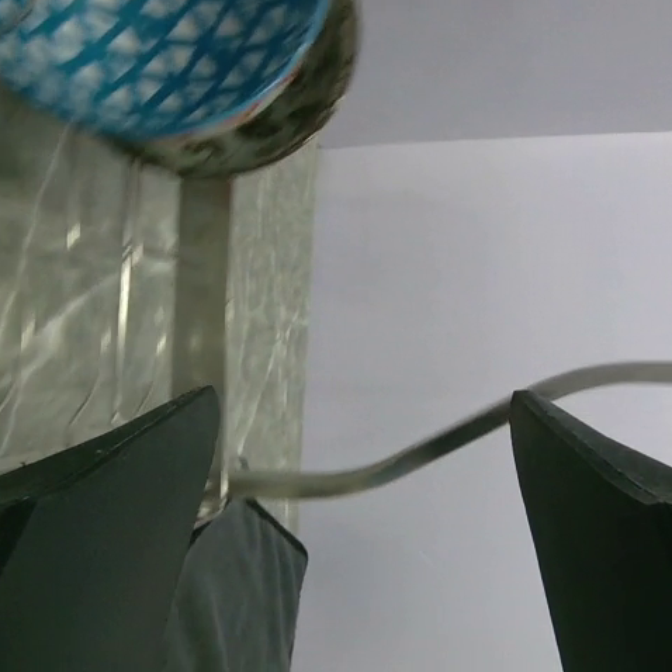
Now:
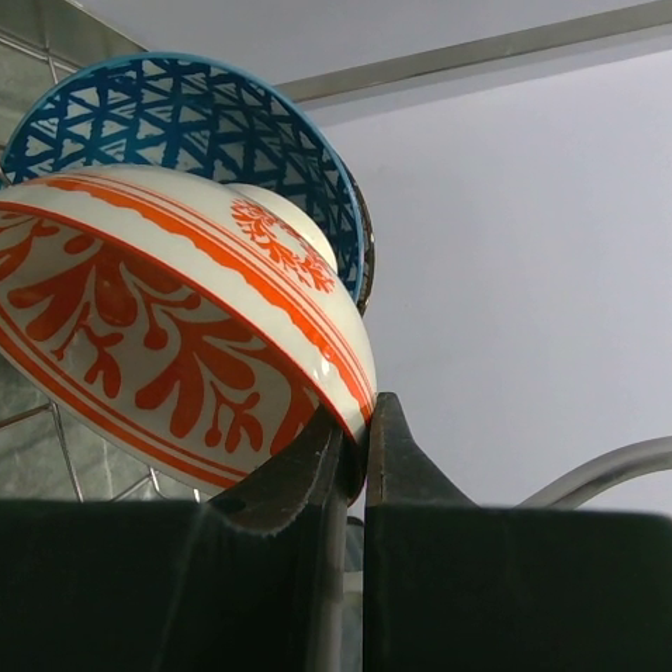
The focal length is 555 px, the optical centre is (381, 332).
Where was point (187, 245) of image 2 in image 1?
out of view
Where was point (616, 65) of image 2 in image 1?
[643, 134]
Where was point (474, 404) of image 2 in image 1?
hidden
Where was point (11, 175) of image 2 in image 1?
out of view
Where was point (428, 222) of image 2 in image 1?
[438, 249]
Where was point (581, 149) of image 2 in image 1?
[599, 205]
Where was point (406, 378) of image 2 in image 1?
[386, 403]
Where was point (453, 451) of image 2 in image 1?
[419, 493]
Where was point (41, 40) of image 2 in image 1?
out of view
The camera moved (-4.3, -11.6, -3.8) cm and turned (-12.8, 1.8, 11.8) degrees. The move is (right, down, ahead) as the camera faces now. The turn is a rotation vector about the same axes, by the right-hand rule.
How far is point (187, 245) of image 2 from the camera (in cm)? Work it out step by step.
Match in image 1: out of view, so can't triangulate
Depth ≈ 10.4 cm
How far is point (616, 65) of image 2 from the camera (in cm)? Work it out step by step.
Match in image 1: (643, 134)
Lens distortion: small
Without the rotation = (643, 134) rotated by (12.8, -1.8, -11.8) degrees = (589, -72)
Shift in y = -72 − 65 = -137 px
Pixels from centre = -72 − 332 = -404 px
Depth = (focal length × move down − pixels from centre × move ahead) / shift = (555 × (-11.6) − (-404) × (-3.8)) / (-137) = (-6438 − 1535.2) / (-137) = -7973.2 / (-137) = 58.2 cm
